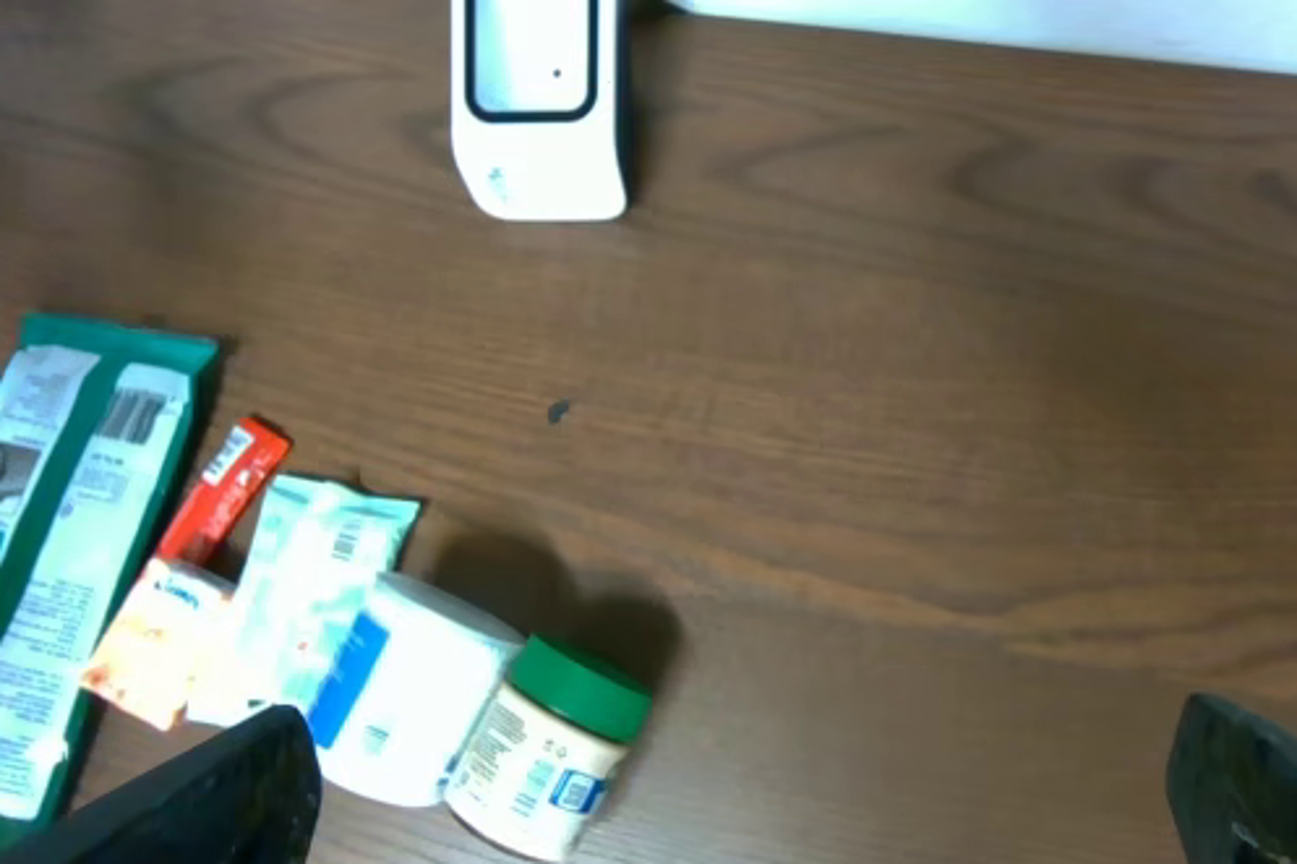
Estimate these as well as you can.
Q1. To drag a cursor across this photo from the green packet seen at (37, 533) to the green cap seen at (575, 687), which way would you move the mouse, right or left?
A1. Right

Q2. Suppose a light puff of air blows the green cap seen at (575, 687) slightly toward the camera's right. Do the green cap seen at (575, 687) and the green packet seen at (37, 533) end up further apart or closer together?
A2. Further apart

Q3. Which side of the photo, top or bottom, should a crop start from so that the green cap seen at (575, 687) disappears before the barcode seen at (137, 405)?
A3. Bottom

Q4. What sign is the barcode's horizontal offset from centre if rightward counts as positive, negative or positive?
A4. Negative

